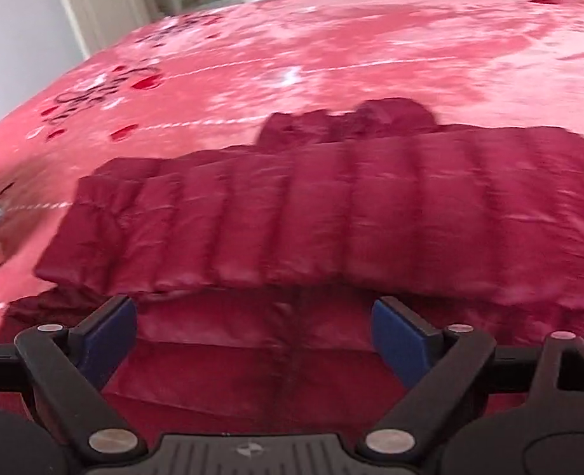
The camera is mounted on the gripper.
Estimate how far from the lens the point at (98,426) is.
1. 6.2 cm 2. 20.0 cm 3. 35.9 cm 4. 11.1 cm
1
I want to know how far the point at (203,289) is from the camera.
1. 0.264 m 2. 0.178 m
1
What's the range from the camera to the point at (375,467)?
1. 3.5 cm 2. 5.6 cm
2
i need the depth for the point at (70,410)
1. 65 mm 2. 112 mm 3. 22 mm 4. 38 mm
1
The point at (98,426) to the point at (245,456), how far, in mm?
23 mm
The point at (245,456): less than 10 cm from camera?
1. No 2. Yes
2
